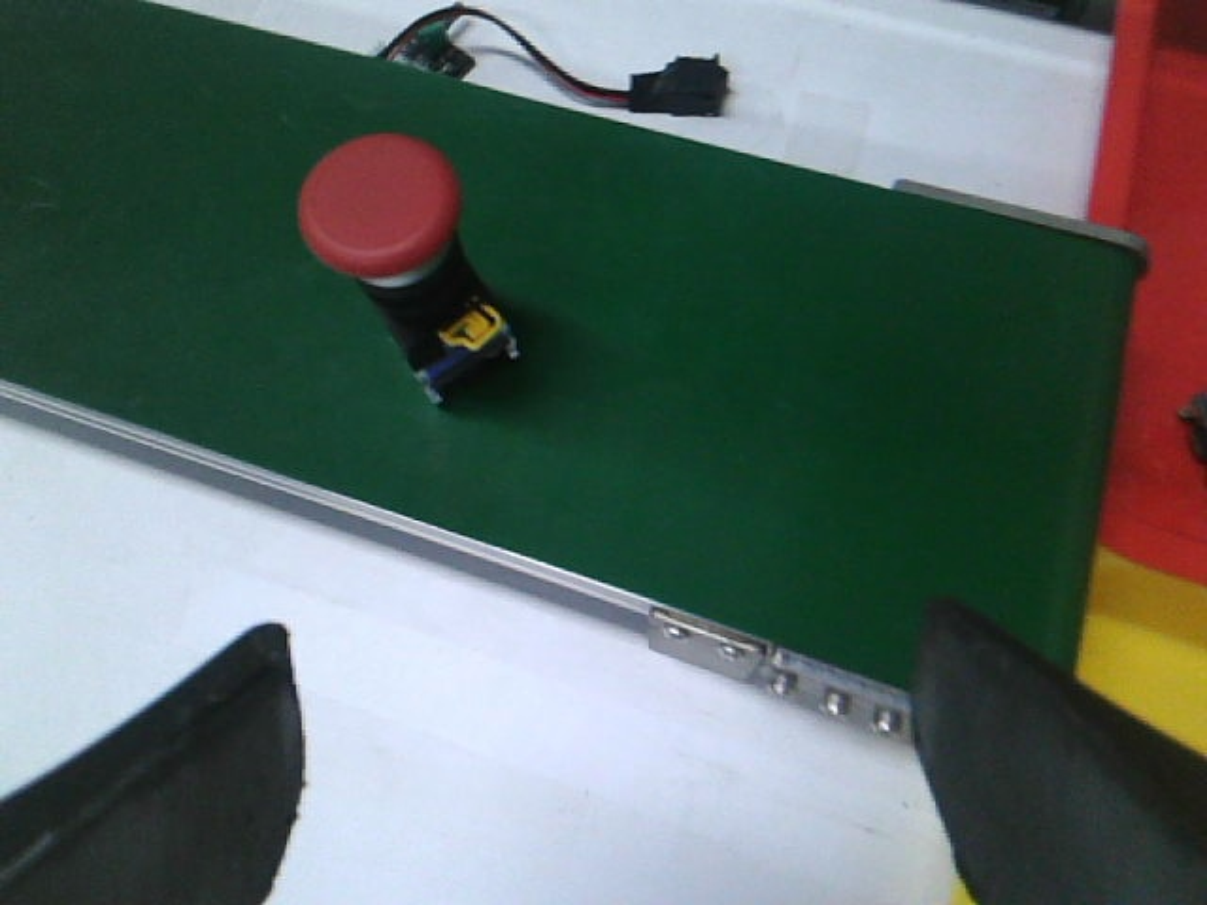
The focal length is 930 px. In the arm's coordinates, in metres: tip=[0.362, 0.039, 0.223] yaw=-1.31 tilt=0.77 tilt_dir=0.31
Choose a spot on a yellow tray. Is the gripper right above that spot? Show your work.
Yellow tray: at (1147, 653)
Going straight down, the gripper lands at: (649, 779)
Offset right in the picture: about 0.164 m
Offset up in the picture: about 0.036 m
Picture right, in the arm's axes = (cos(yaw), sin(yaw)) = (cos(-1.31), sin(-1.31)) = (0.258, -0.966)
Picture up, in the arm's axes = (-sin(yaw), cos(yaw)) = (0.966, 0.258)
Move = offset right * picture right + offset up * picture up = 0.164 * (0.258, -0.966) + 0.036 * (0.966, 0.258) = (0.077, -0.149) m
Target = tip + move = (0.362, 0.039) + (0.077, -0.149) = (0.439, -0.110) m
Length of the move = sqrt(0.077^2 + (-0.149)^2) = 0.168 m
Lined up (within 0.02 m)? 0.168 >= 0.02, so no
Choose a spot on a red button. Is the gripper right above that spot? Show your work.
Red button: at (385, 204)
Going straight down, the gripper lands at: (649, 779)
Offset right in the picture: about -0.055 m
Offset up in the picture: about 0.119 m
Picture right, in the arm's axes = (cos(yaw), sin(yaw)) = (cos(-1.31), sin(-1.31)) = (0.258, -0.966)
Picture up, in the arm's axes = (-sin(yaw), cos(yaw)) = (0.966, 0.258)
Move = offset right * picture right + offset up * picture up = -0.055 * (0.258, -0.966) + 0.119 * (0.966, 0.258) = (0.101, 0.084) m
Target = tip + move = (0.362, 0.039) + (0.101, 0.084) = (0.463, 0.123) m
Length of the move = sqrt(0.101^2 + 0.084^2) = 0.131 m
Lined up (within 0.02 m)? 0.131 >= 0.02, so no
